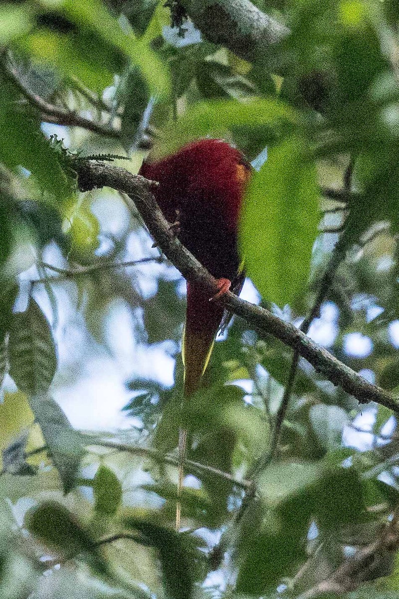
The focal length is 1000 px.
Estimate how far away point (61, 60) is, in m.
0.642
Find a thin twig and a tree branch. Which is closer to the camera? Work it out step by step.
Thin twig: pixel (305, 327), depth ≈ 110.6 cm
Tree branch: pixel (92, 269), depth ≈ 126.0 cm
Compare the depths: 110.6 < 126.0
Answer: thin twig
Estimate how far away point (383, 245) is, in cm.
160.0
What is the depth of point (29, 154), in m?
0.630
